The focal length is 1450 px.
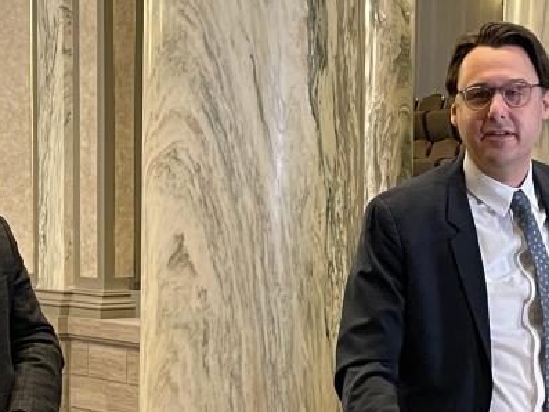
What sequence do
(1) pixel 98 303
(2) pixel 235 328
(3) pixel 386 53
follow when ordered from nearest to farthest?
(2) pixel 235 328
(3) pixel 386 53
(1) pixel 98 303

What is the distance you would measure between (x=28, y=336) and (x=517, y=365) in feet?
3.75

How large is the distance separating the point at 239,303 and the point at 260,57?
748 mm

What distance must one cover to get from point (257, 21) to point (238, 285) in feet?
2.62

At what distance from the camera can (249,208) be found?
4.43m

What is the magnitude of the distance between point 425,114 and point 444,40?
31.5 inches

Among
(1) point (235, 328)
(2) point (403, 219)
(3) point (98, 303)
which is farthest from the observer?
(3) point (98, 303)

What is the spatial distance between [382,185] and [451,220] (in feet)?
20.4

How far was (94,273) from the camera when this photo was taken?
38.6ft

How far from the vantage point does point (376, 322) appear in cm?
278

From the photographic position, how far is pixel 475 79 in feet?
9.13

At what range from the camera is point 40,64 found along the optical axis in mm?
12253

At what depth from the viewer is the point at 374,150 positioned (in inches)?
359

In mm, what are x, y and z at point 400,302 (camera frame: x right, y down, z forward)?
(243, 186, 2796)

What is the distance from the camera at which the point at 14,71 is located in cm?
1250

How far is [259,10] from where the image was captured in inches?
174

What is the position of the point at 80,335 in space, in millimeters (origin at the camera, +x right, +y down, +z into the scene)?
(-1576, 1051, 11756)

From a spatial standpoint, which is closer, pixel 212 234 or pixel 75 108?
pixel 212 234

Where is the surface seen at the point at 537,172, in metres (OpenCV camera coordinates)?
(0.53, -0.07, 2.93)

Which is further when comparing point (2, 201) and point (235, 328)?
point (2, 201)

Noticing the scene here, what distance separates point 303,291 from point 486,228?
1705 mm

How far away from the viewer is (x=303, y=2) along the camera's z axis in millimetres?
4468

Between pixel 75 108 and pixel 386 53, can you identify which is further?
pixel 75 108
